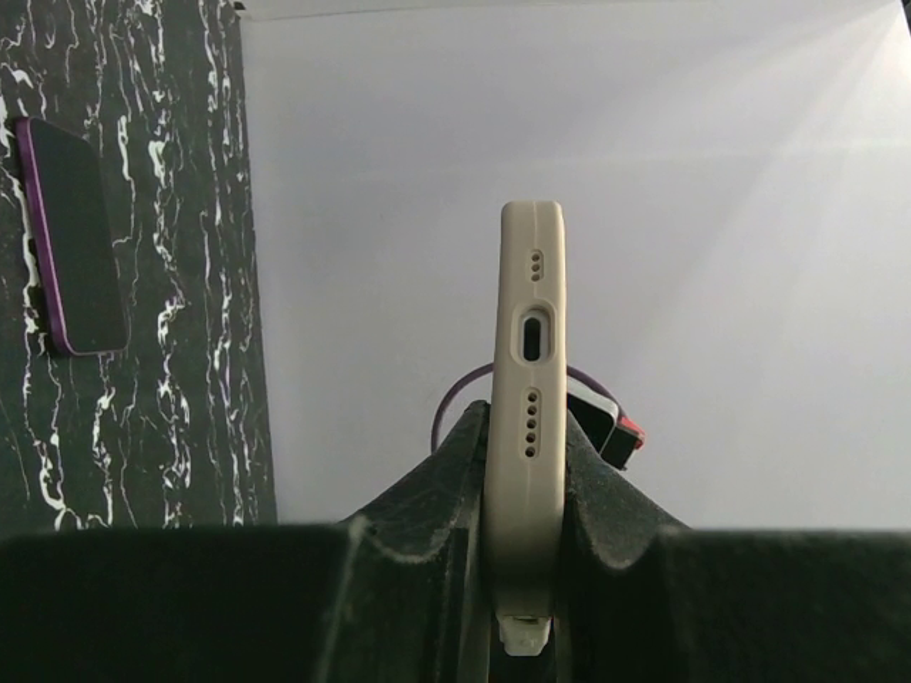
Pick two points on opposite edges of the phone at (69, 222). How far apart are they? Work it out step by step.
Real size ≈ 14.6 cm
Edge pixels: (52, 126), (93, 353)
Size in pixels = √((93 - 52)² + (353 - 126)²) = 231 px
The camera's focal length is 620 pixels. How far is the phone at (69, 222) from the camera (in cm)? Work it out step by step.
Depth = focal length × real size / size in pixels = 620 × 14.6 / 231 = 39.2 cm
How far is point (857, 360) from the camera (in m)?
0.834
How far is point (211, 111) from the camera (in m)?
0.661
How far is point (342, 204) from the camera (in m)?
0.818
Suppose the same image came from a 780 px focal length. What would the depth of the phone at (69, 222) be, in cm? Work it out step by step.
Depth = focal length × real size / size in pixels = 780 × 14.6 / 231 = 49.3 cm
